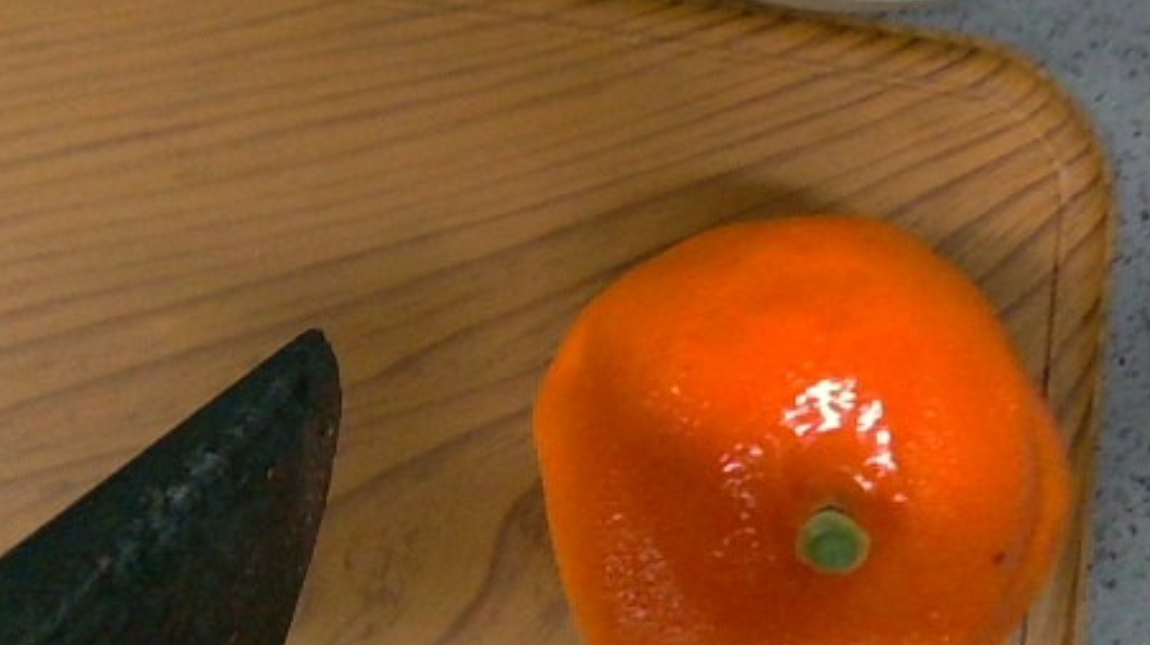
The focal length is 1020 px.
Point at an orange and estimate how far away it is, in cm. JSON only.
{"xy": [807, 485], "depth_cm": 12.0}
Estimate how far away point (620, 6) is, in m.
0.187
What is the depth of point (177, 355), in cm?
17.2
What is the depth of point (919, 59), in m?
0.191
